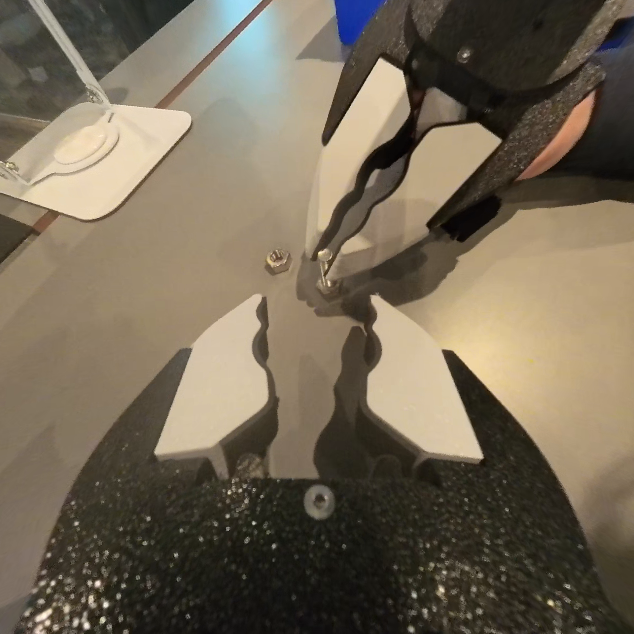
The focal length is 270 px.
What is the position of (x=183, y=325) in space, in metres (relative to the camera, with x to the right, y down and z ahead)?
(-0.095, 0.006, 0.188)

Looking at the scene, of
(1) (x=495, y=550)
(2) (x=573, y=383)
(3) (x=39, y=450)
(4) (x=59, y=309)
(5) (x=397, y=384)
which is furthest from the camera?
(4) (x=59, y=309)

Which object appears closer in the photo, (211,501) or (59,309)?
(211,501)

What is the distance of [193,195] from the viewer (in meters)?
0.247

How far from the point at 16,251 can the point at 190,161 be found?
0.621 ft

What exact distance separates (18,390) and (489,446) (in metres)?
0.282

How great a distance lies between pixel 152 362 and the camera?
0.180 m

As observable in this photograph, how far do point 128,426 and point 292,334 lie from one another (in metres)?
0.110

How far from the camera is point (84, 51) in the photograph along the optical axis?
2.155 meters

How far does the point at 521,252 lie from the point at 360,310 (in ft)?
0.353

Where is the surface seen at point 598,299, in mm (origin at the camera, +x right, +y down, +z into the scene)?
(157, -10, 148)

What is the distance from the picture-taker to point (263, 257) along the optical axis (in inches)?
7.95

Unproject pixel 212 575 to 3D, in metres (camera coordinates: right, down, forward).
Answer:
(-0.016, 0.040, 0.041)

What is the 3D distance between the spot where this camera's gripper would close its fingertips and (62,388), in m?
0.189

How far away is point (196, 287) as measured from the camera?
200 mm

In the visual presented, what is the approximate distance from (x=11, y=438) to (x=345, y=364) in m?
0.222

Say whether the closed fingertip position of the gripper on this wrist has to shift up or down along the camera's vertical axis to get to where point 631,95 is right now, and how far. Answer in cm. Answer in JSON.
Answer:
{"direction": "up", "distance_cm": 10.5}

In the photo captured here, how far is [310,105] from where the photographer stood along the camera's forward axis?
27.6 cm

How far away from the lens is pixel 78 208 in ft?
0.858

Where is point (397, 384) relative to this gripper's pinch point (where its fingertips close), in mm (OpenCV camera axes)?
(24, 29, -65)

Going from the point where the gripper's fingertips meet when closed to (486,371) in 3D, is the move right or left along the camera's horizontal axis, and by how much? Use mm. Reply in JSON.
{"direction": "right", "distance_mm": 91}

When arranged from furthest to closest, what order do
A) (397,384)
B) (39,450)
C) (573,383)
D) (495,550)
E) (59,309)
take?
(59,309) > (39,450) > (573,383) > (397,384) > (495,550)

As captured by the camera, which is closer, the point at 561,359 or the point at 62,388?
the point at 561,359

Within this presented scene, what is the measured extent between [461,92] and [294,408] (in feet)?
0.562

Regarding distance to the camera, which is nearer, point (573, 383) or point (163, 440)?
point (163, 440)

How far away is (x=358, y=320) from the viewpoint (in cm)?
16.8

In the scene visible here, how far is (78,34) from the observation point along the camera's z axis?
2173 millimetres
